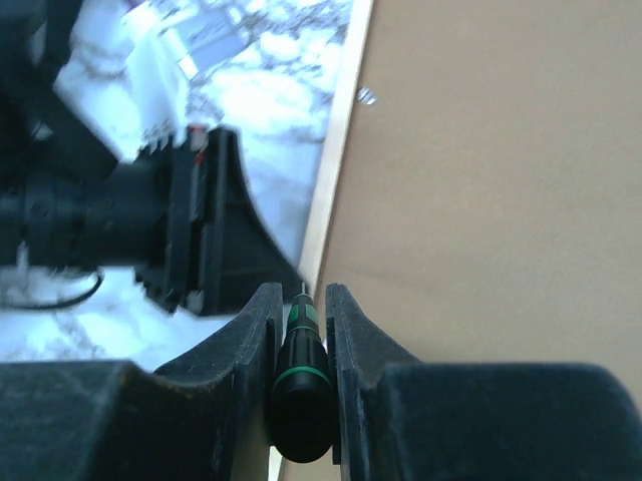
estimated depth of the board near <483, 180> - 26.7 cm.
